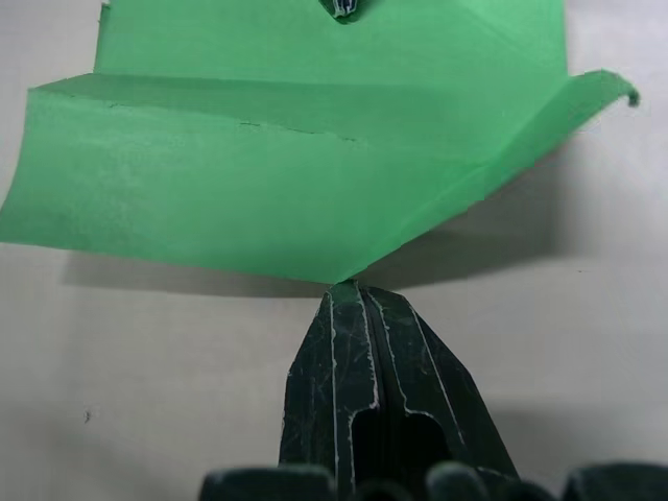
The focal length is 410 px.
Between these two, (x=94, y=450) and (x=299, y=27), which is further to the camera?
(x=299, y=27)

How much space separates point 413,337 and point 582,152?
79mm

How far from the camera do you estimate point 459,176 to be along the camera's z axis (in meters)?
0.104

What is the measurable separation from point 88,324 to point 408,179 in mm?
88

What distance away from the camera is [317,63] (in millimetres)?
121

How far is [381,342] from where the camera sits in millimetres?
72

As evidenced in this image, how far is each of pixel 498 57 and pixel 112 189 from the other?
0.363ft

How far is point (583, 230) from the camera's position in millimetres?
105

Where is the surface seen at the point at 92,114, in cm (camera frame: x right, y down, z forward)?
(-5.7, -3.1, 9.5)

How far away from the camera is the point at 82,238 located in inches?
3.67

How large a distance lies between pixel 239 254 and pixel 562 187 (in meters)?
0.085

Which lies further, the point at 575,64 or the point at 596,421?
the point at 575,64

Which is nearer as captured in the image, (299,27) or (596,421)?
(596,421)

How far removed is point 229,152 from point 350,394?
0.212 ft

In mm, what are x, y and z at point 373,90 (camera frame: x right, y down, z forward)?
(11, -45, 117)

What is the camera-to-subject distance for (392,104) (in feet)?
0.373

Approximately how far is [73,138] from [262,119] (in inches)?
1.73

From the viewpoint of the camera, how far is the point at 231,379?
0.098m

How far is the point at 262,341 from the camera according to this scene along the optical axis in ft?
0.329

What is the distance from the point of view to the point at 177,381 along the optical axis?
3.86 inches

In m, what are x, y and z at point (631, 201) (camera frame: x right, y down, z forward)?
(0.079, -0.012, 0.107)
